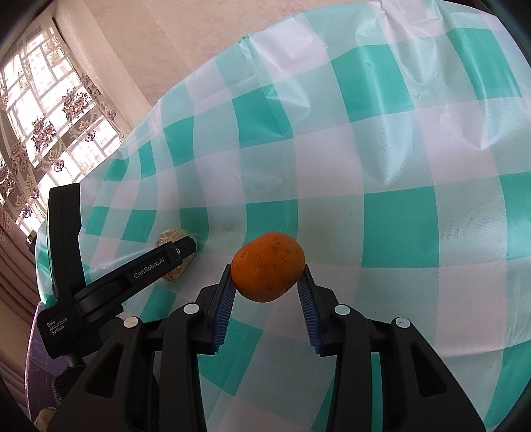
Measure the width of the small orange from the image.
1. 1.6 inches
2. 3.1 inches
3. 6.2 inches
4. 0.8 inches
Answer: 1. 1.6 inches
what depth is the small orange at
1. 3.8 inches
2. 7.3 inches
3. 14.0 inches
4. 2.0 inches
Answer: 1. 3.8 inches
